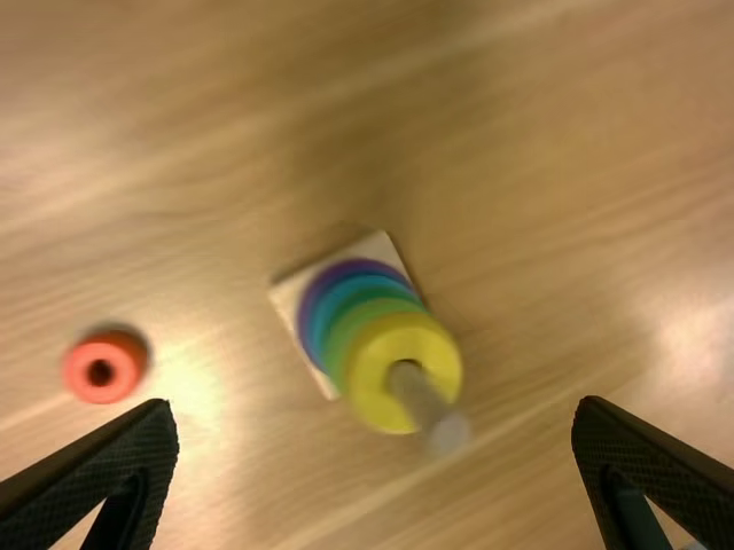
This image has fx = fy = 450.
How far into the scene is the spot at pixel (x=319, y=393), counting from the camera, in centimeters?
31.0 centimeters or so.
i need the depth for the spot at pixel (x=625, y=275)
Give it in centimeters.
35.2 centimeters.
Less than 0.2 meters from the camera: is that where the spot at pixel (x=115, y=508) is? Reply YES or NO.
YES
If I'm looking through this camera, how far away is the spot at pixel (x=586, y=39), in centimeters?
About 32.3 centimeters.
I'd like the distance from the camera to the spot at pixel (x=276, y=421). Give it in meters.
Somewhere near 0.305 meters.
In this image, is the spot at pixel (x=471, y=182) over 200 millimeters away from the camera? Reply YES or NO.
YES
